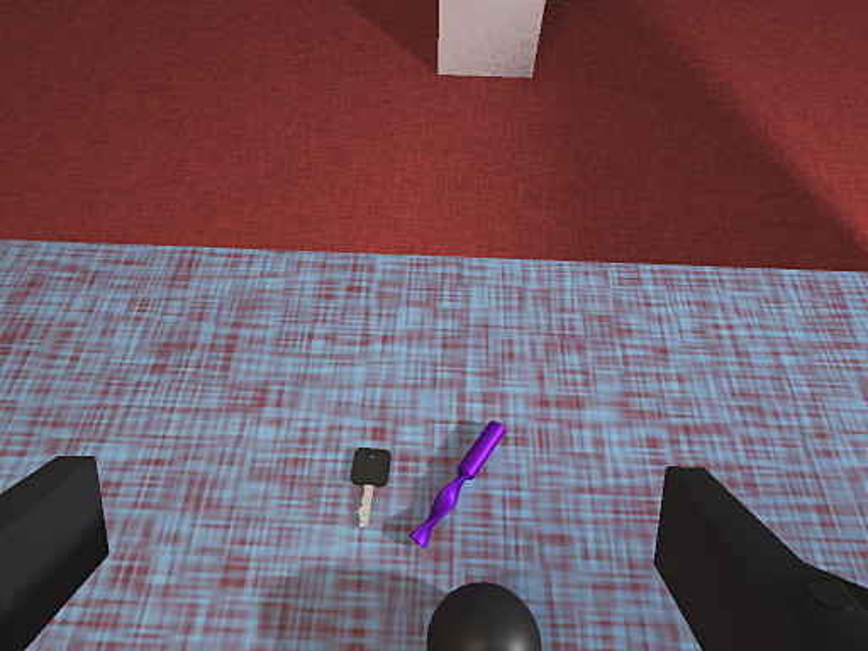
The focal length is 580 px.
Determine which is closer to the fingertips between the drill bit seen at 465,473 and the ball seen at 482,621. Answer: The ball.
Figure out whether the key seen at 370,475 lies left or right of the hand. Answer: Left.
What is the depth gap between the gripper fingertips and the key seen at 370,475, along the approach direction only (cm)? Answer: 22.3 cm.
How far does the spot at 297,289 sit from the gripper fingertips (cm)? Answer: 34.5 cm.
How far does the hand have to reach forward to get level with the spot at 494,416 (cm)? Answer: 25.7 cm.
